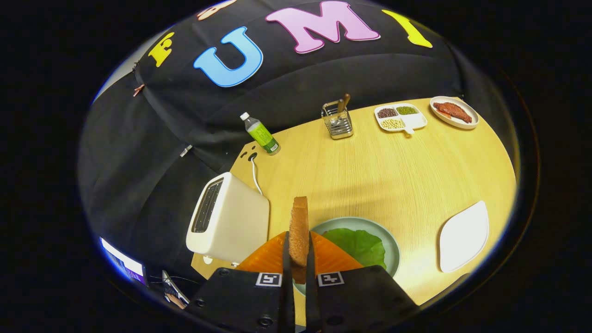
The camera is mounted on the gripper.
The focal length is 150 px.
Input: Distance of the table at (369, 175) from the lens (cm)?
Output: The table at (369, 175) sits about 33.2 cm away.
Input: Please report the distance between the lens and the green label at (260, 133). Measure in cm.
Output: Somewhere near 54.0 cm.
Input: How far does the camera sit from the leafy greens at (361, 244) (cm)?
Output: The depth is 22.0 cm.
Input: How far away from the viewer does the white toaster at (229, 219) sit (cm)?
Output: The white toaster at (229, 219) sits about 25.3 cm away.
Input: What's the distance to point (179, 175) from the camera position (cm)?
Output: 73.5 cm or so.
